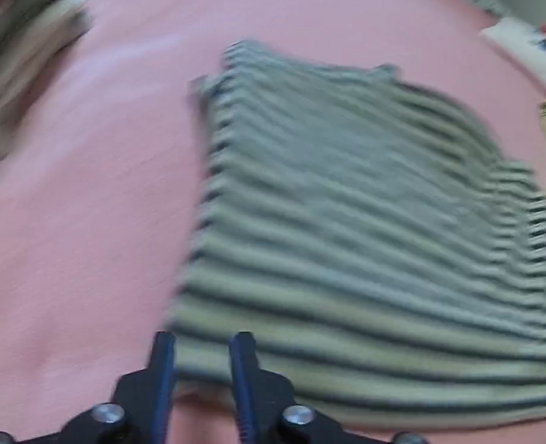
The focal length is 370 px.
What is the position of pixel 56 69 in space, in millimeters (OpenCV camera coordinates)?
(-148, -113, 216)

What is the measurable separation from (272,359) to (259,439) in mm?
85

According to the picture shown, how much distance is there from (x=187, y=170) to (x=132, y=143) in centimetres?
3.6

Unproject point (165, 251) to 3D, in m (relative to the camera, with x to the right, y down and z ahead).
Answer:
(-0.051, 0.014, 0.169)

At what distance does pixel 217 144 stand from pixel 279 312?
0.102m

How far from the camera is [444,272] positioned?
8.94 inches

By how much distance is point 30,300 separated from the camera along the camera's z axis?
0.131m

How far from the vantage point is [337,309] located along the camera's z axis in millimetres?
175

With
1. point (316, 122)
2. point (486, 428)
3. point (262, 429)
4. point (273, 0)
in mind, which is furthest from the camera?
point (273, 0)

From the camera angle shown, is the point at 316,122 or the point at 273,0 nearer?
the point at 316,122

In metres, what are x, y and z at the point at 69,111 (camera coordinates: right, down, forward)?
(-0.121, -0.071, 0.196)

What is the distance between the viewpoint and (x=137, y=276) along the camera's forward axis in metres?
0.156

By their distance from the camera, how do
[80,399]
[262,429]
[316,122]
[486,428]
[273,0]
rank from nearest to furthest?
[262,429]
[80,399]
[486,428]
[316,122]
[273,0]

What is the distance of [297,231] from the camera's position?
19.7cm

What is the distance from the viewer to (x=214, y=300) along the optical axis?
15.8cm

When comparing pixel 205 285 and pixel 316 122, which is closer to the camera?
pixel 205 285

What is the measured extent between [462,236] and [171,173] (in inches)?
8.41

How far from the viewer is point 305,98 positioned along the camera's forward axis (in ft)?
0.876

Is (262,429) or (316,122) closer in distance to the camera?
(262,429)

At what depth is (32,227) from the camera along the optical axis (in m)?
0.148

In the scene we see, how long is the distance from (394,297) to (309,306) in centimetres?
5.3

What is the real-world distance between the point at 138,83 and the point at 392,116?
21.2 cm

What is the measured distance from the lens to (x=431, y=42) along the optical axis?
1.800 feet
